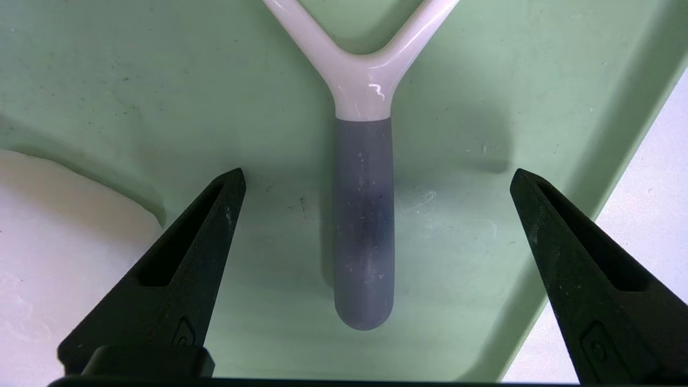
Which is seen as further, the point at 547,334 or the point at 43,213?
the point at 547,334

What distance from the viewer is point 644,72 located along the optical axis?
0.114 metres

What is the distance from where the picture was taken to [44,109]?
4.29 inches

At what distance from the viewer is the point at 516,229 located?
0.142 metres

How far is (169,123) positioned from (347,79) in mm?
61

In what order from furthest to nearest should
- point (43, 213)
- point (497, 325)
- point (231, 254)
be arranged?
point (497, 325) → point (231, 254) → point (43, 213)

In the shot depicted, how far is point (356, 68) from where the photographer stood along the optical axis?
99mm

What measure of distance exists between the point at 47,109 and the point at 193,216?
66 mm

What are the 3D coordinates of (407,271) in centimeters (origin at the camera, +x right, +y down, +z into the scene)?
(2.6, 3.2, 14.8)

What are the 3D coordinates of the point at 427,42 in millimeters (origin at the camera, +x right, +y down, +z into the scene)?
(23, -44, 100)

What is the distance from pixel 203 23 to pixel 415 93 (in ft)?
0.221

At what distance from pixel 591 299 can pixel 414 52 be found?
0.076 m

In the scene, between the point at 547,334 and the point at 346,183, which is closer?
the point at 346,183

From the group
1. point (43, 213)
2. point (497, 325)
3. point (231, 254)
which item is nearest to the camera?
point (43, 213)

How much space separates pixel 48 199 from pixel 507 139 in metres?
0.147

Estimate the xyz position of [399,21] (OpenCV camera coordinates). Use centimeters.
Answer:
(1.6, -5.2, 10.4)

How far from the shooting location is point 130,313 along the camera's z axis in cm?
6.4

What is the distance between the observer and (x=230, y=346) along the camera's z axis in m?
0.162

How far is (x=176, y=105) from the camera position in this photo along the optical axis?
111 mm

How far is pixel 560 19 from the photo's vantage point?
0.350ft

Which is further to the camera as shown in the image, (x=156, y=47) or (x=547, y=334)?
(x=547, y=334)

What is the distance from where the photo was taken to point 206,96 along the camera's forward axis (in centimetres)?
11.0
